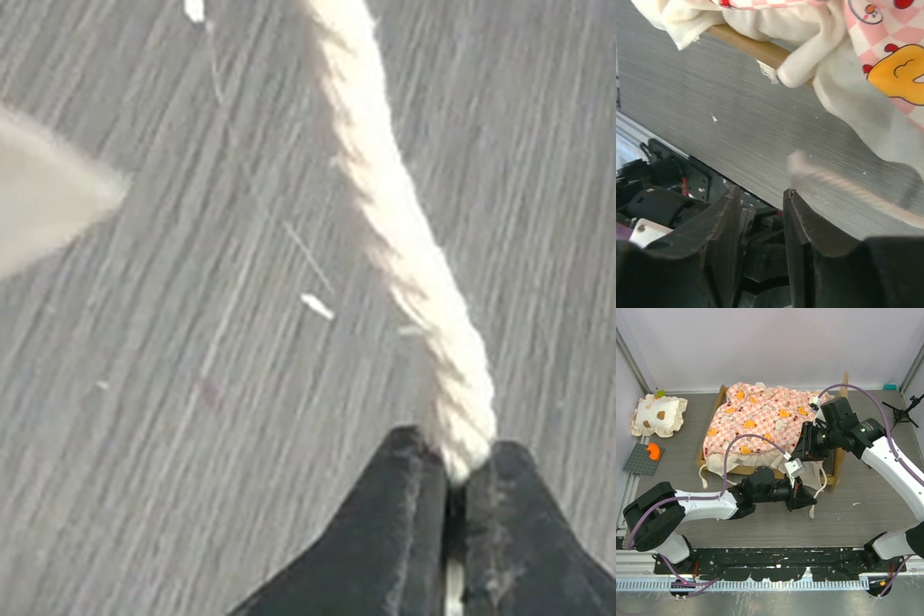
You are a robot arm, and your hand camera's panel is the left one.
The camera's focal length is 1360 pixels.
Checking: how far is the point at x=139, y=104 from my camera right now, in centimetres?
Approx. 31.8 centimetres
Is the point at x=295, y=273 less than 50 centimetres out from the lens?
Yes
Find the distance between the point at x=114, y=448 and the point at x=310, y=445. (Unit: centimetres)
Approx. 4.3 centimetres
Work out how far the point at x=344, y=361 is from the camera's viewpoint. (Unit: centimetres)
Approx. 31.0 centimetres
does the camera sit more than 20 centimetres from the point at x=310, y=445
Yes
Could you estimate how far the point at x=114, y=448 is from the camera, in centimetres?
Approx. 28.2 centimetres
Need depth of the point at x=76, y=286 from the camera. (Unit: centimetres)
Approx. 29.4 centimetres
